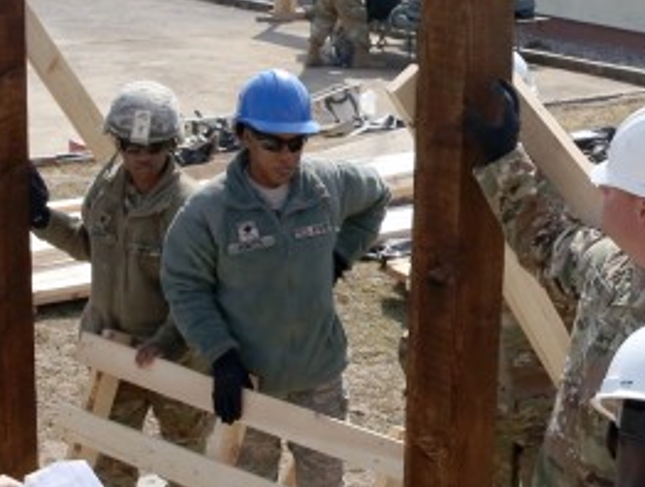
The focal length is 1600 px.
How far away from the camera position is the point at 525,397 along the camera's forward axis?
511 centimetres

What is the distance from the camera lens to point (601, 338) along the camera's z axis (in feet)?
11.3

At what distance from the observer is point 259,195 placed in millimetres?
5108

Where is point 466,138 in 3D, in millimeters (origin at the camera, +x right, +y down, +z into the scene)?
(329, -240, 3659)

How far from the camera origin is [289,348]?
517 cm

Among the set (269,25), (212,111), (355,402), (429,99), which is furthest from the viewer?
(269,25)

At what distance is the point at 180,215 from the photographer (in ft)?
16.7

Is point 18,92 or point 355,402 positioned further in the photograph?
point 355,402

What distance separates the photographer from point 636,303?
3365 millimetres

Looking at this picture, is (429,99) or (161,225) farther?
(161,225)

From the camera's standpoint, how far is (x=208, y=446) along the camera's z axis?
520 centimetres

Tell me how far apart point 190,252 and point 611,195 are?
6.27 ft

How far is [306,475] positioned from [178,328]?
0.67 meters

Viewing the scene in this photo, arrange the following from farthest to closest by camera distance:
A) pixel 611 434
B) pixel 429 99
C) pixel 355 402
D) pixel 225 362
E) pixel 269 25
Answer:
pixel 269 25
pixel 355 402
pixel 225 362
pixel 429 99
pixel 611 434

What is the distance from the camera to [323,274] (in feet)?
17.2

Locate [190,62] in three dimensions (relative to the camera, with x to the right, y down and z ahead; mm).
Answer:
(-1451, -2009, 18128)

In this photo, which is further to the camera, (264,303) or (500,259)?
(264,303)

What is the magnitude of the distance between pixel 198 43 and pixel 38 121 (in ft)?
17.7

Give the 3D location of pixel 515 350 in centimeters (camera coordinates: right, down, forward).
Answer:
(62, 34, 510)

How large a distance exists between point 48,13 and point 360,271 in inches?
529

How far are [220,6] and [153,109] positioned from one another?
18800mm

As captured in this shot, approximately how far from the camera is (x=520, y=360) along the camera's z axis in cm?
509

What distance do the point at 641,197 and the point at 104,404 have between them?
268 centimetres
